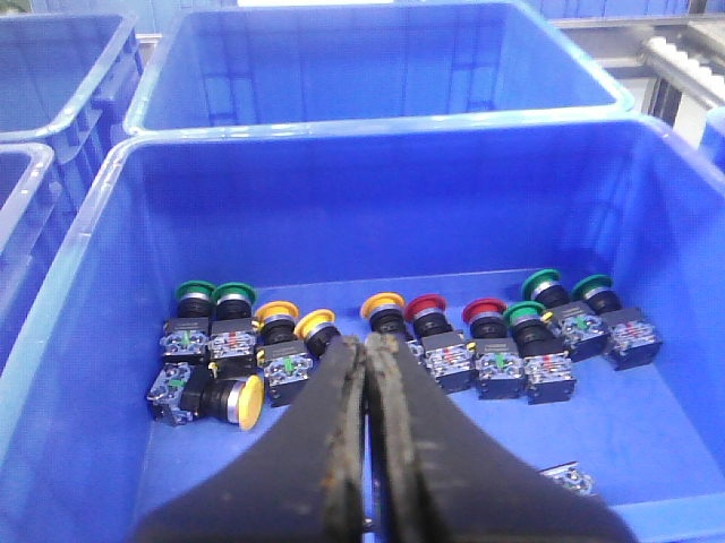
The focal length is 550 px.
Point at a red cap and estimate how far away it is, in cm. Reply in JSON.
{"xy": [428, 300], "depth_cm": 47.4}
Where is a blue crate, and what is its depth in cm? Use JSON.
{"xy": [331, 62], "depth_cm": 71.5}
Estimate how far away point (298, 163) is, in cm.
44.5
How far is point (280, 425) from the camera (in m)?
0.08
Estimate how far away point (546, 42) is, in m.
0.62
